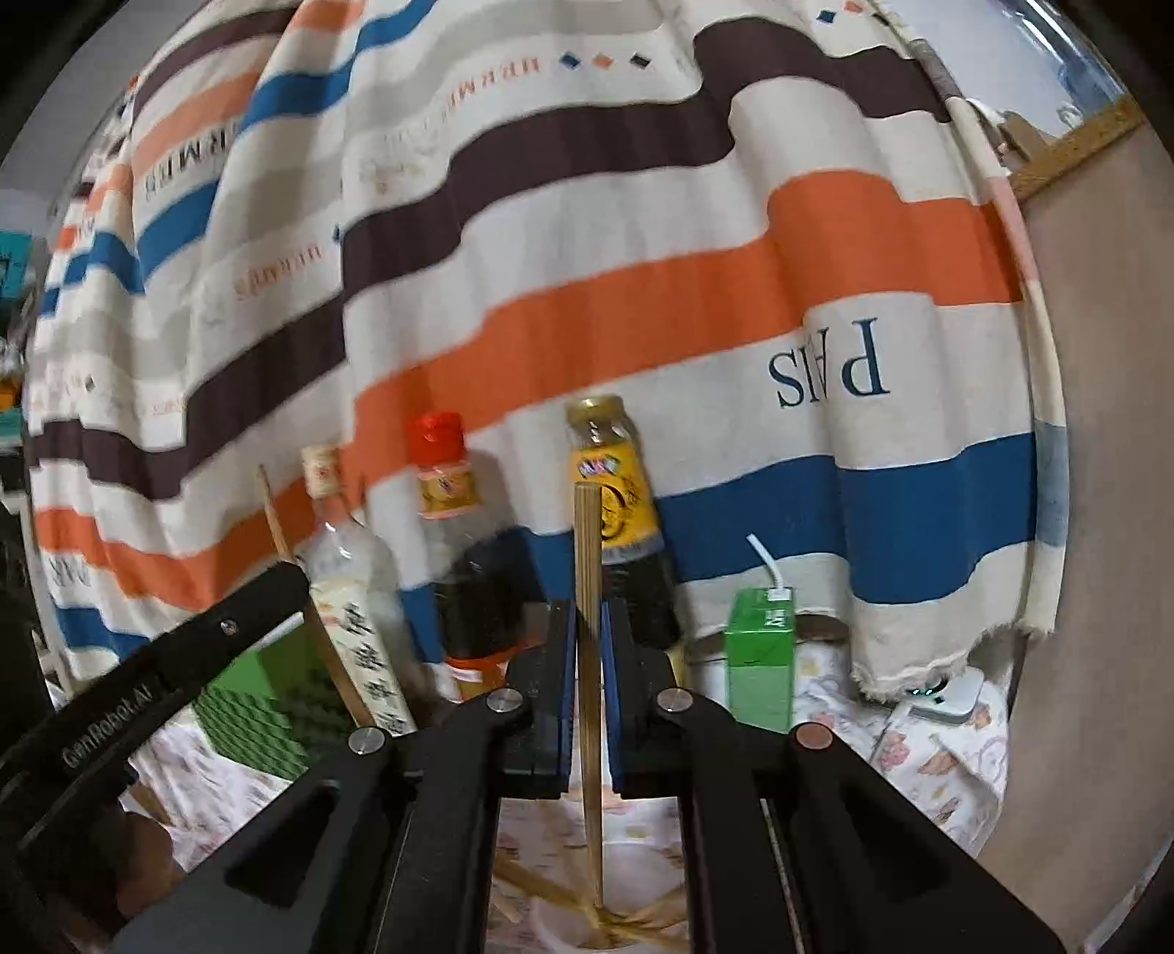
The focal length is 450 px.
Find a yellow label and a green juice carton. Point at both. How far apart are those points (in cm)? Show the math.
Yellow label: pixel (629, 514), depth ≈ 23.8 cm
Green juice carton: pixel (760, 630), depth ≈ 23.0 cm
Offset in the image plane ≈ 9.8 cm
Depth offset = 23.8 - 23.0 = 0.8 cm
Straight-line distance = √(offset in the image plane² + depth offset²) = √(9.8² + 0.8²) = 9.8 cm
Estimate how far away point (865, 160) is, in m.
0.143
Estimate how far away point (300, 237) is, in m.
0.296
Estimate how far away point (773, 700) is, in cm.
23.1
